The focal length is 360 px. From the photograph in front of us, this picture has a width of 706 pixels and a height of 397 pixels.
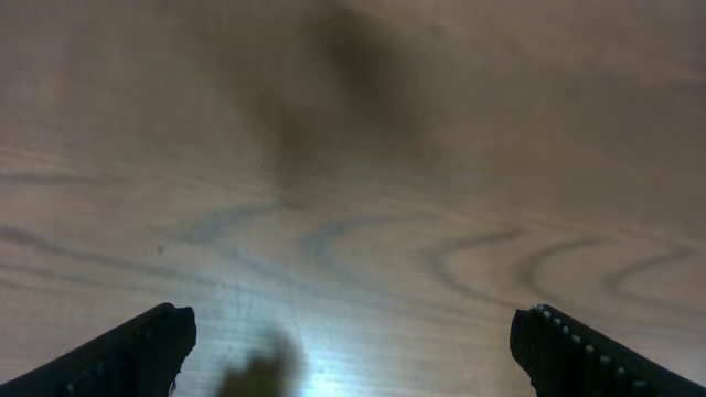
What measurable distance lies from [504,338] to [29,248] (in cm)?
41.3

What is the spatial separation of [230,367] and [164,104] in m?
0.229

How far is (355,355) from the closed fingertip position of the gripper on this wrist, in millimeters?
242

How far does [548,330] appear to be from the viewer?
0.085m

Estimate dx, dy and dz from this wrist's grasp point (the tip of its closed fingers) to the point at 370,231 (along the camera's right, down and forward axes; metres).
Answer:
(0.014, -0.005, 0.228)

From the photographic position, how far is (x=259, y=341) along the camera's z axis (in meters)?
0.302

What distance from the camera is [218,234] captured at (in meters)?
0.303

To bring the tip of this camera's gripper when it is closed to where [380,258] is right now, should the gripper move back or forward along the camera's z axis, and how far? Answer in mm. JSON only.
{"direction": "forward", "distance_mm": 228}

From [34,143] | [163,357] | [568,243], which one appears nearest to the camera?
[163,357]

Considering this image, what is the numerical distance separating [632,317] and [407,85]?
1.067ft

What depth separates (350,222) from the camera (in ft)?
1.054

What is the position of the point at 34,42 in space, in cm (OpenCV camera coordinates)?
(-26.3, -12.8, 29.1)

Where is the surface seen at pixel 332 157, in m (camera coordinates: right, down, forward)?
(-0.021, -0.038, 0.323)

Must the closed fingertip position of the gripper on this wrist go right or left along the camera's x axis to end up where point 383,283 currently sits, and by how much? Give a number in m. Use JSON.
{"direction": "right", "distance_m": 0.026}

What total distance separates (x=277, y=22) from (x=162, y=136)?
14.3 cm

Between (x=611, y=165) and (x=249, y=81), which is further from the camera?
(x=611, y=165)

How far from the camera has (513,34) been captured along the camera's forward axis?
14.21 inches

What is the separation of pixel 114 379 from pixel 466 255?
306 mm

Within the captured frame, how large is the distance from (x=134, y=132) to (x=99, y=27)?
95mm

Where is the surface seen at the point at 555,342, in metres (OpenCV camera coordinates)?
(0.047, 0.033, 0.083)

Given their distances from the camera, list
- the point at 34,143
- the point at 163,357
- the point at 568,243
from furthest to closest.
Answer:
the point at 568,243, the point at 34,143, the point at 163,357

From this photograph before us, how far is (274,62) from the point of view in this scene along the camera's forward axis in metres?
0.321

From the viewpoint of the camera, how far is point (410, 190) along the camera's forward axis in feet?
1.090

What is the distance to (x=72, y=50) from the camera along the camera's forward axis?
0.966 feet

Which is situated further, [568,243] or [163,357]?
[568,243]

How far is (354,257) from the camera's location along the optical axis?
12.59 inches

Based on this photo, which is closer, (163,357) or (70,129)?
(163,357)
